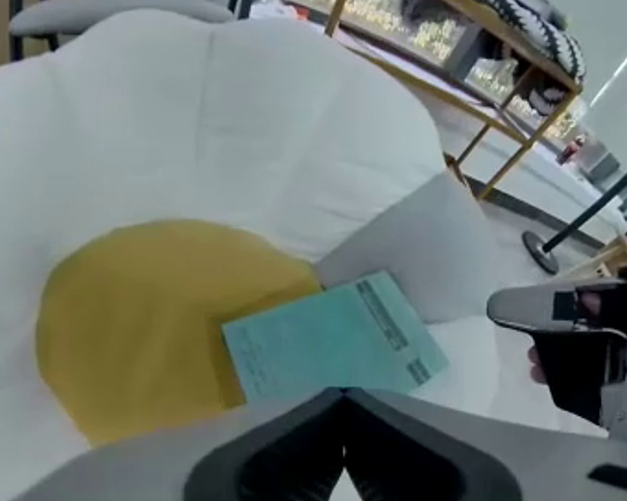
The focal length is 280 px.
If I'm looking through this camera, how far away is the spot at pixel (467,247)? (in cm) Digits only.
42.7

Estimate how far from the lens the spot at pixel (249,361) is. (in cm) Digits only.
31.2

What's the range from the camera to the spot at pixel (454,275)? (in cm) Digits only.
42.2

